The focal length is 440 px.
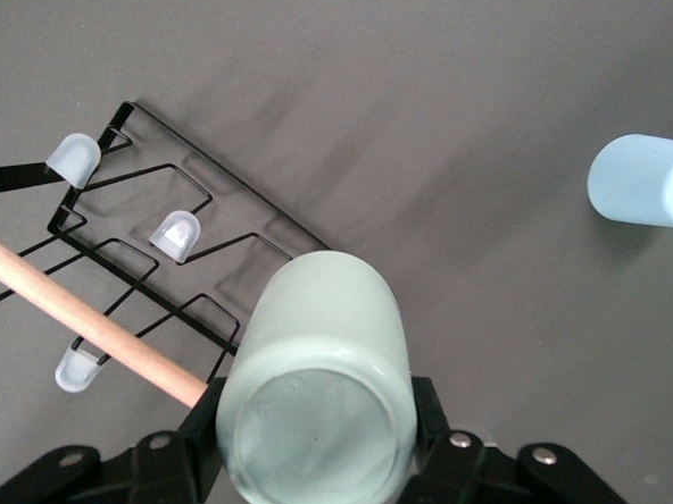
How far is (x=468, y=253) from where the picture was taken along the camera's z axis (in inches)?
15.40

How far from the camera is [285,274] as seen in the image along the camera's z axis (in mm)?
191

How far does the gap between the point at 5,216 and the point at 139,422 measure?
220 mm

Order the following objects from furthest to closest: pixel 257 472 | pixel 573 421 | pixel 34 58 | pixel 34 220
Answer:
pixel 573 421 → pixel 34 220 → pixel 34 58 → pixel 257 472

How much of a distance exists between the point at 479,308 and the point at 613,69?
23.0 cm

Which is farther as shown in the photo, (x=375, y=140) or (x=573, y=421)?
(x=573, y=421)

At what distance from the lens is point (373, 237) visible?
385mm

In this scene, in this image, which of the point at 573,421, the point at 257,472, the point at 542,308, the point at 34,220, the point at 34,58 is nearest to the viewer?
the point at 257,472

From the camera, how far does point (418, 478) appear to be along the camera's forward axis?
0.301ft

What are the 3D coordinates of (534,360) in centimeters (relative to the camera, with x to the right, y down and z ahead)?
(19.1, 10.4, 41.9)

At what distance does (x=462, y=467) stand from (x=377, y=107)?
30.7 centimetres

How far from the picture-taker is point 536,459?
10.4 centimetres

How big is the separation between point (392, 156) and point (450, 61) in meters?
0.088

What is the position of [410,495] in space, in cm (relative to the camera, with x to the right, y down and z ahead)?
(1.5, 4.8, 8.6)

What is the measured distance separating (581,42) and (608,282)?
212 millimetres

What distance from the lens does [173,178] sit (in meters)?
0.367

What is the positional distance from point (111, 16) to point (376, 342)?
0.346m

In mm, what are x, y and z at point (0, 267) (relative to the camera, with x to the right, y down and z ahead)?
(-148, 7, 193)

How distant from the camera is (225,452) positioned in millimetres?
126

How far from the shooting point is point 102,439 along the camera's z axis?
424 mm

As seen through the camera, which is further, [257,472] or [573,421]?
[573,421]

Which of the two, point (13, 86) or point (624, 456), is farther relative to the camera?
point (624, 456)

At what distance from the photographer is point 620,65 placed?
0.356 m
